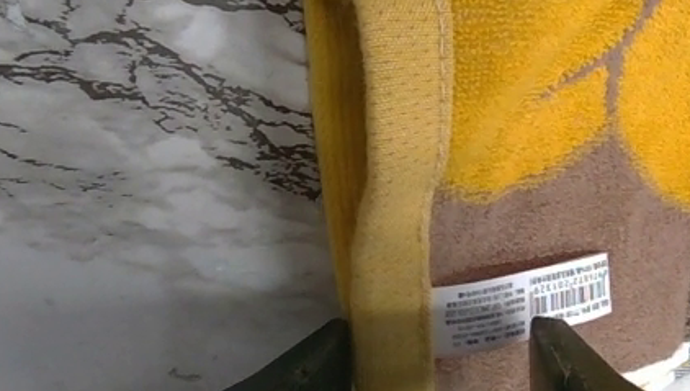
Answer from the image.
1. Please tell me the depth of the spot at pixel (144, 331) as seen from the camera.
13.4 cm
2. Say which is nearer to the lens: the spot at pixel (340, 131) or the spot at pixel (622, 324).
the spot at pixel (340, 131)
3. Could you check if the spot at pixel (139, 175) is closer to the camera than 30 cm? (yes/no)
yes
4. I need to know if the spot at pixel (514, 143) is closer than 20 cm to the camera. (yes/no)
yes
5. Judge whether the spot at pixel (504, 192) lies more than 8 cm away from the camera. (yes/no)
yes
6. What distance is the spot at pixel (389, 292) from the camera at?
13.2 cm
